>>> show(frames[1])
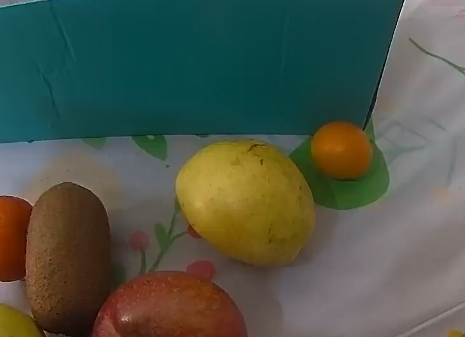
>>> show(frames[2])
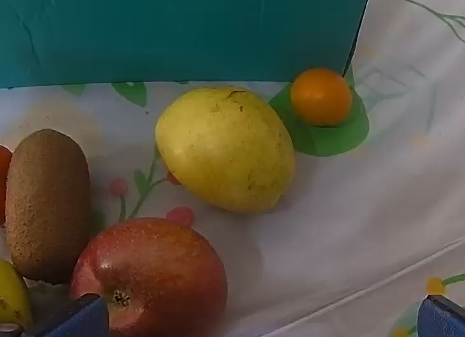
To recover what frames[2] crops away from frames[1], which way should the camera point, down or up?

up

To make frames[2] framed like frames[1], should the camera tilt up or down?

up

